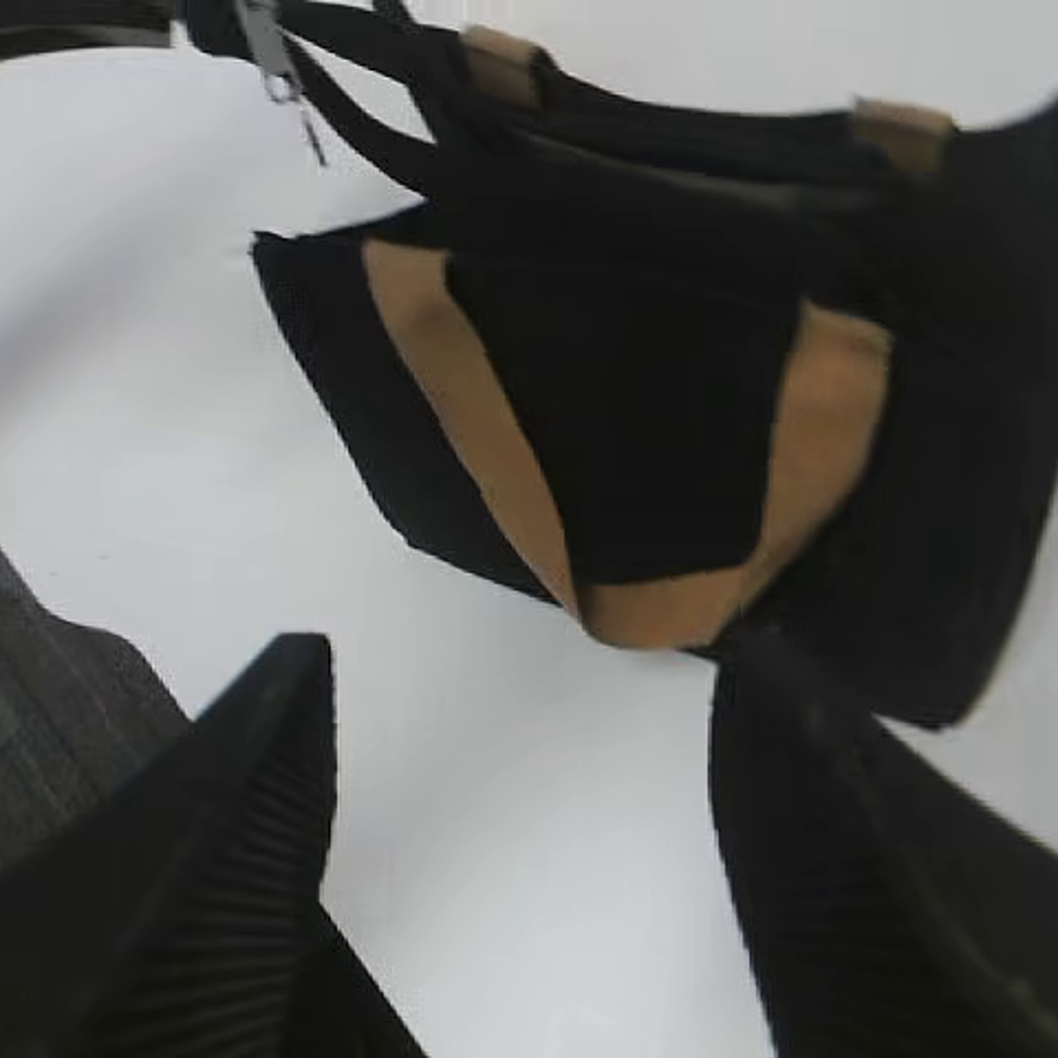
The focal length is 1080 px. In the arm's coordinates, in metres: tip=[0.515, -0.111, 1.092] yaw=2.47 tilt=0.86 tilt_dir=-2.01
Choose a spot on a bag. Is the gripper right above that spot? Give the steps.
Bag: pixel (706, 375)
Spot straight below the gripper: (730, 875)
Gap right in the picture ≈ 0.015 m (measured parallel to the ground, though from here the point appears left of the landing spot)
Gap up in the picture ≈ 0.127 m
Picture right, in the arm's axes = (cos(yaw), sin(yaw)) = (cos(2.47), sin(2.47)) = (-0.783, 0.622)
Picture up, in the arm's axes = (-sin(yaw), cos(yaw)) = (-0.622, -0.783)
Move = gap right × picture right + gap up × picture up = 0.015 × (-0.783, 0.622) + 0.127 × (-0.622, -0.783) = (-0.091, -0.090) m
Target = tip + move = (0.515, -0.111) + (-0.091, -0.090) = (0.424, -0.201) m
Distance to move = √((-0.091)² + (-0.090)²) = 0.128 m
Lined up (within 0.02 m)? 0.128 ≥ 0.02, so no
